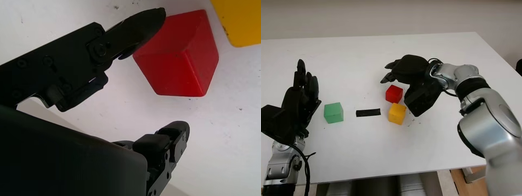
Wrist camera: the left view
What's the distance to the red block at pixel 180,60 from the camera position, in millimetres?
About 144 mm from the camera.
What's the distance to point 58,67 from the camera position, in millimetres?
About 82 mm from the camera.
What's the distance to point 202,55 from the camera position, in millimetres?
About 158 mm from the camera.
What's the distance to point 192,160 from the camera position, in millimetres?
About 428 mm from the camera.
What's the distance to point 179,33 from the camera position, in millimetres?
About 155 mm from the camera.
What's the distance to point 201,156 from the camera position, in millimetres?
About 393 mm from the camera.
